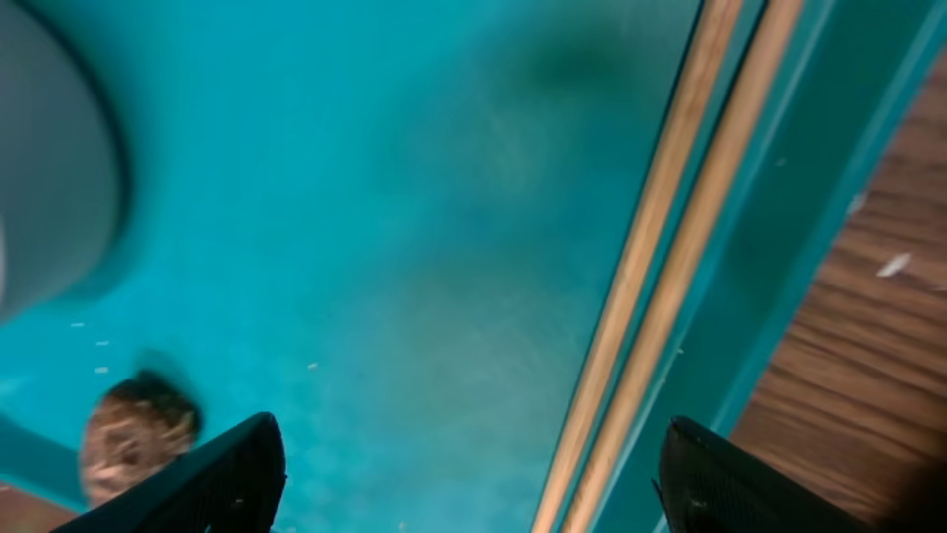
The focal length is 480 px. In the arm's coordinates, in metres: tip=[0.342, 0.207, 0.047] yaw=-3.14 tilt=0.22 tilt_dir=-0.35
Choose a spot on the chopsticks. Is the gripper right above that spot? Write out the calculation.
Chopsticks: pixel (668, 267)
Going straight down, the gripper lands at: (506, 320)
Error right in the picture ≈ 0.042 m
Error up in the picture ≈ 0.022 m
Picture right, in the arm's axes = (cos(yaw), sin(yaw)) = (cos(-3.14), sin(-3.14)) = (-1.000, -0.002)
Picture up, in the arm's axes = (-sin(yaw), cos(yaw)) = (0.002, -1.000)
Move = error right · picture right + error up · picture up = 0.042 · (-1.000, -0.002) + 0.022 · (0.002, -1.000) = (-0.042, -0.022) m
New position = tip + move = (0.342, 0.207) + (-0.042, -0.022) = (0.300, 0.185) m
Length of the move = √((-0.042)² + (-0.022)²) = 0.047 m
Lined up (within 0.02 m)? 0.047 ≥ 0.02, so no
